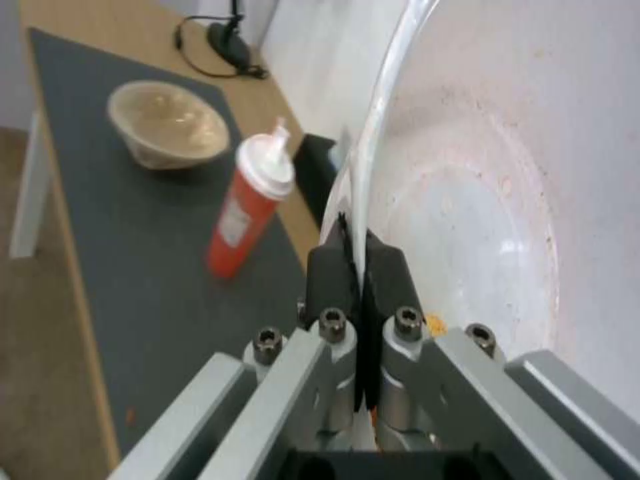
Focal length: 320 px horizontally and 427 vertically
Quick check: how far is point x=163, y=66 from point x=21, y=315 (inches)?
approx 31.5 in
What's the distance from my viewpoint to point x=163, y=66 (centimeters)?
I'd estimate 79.6 cm.
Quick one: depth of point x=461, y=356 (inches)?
Around 2.9 in.
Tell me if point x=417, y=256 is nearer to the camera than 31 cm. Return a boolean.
true
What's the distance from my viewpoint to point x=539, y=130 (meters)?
Close to 0.183 m.
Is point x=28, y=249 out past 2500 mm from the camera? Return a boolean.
false
